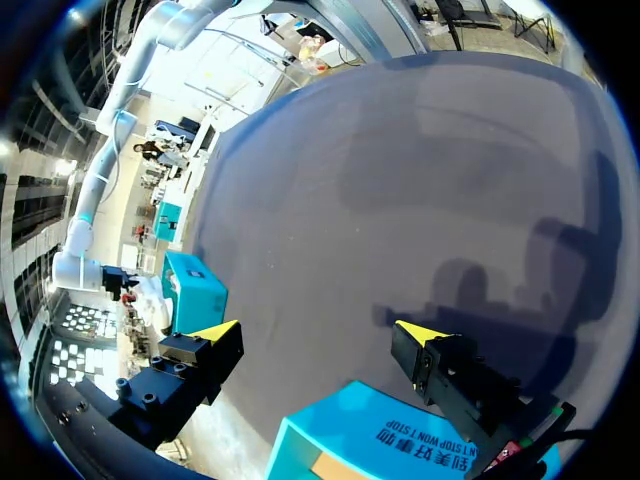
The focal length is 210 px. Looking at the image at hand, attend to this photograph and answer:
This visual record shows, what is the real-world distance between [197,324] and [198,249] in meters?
0.381

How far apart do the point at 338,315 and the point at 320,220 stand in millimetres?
163

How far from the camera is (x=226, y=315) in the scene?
1.710 ft

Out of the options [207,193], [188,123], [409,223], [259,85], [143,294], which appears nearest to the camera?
[409,223]

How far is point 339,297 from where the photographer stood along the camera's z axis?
0.312 metres

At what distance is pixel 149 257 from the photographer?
18.816 feet

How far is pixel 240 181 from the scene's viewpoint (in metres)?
0.617

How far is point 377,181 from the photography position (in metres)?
0.308

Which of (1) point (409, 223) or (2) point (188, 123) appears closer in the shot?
(1) point (409, 223)

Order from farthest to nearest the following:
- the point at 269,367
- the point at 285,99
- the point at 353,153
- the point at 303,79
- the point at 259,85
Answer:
1. the point at 259,85
2. the point at 303,79
3. the point at 285,99
4. the point at 269,367
5. the point at 353,153

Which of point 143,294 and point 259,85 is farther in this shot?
point 259,85

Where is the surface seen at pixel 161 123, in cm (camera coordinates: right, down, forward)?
(-295.6, -230.6, 267.7)

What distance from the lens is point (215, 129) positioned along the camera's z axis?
325.1 centimetres

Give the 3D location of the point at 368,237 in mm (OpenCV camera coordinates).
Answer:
(74, -11, 301)

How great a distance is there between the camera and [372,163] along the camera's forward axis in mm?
318

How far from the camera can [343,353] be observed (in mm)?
285

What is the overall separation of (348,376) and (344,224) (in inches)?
9.36

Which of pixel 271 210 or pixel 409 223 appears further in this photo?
pixel 271 210

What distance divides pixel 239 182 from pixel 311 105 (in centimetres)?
32.4

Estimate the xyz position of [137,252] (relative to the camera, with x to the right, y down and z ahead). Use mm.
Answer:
(-6301, 259, 5407)

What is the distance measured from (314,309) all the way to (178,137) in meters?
4.335

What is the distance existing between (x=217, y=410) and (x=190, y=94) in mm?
4869

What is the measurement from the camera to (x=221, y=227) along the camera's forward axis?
2.105 feet
